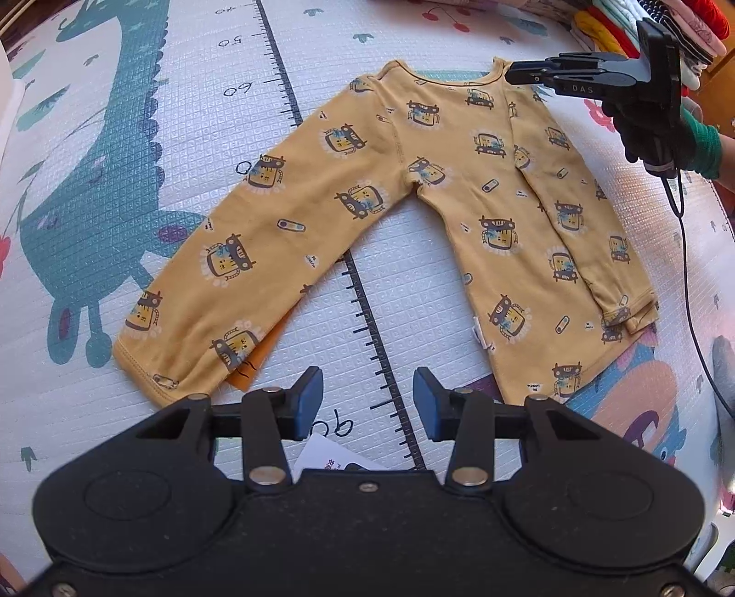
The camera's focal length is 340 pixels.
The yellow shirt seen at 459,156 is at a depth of 27.9 cm.
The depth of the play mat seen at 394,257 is 24.7 cm.
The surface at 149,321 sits 20.4 cm from the camera.
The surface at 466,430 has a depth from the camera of 7.7 cm.
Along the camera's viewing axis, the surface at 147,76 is 26.5 cm out.
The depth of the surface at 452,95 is 29.8 cm.
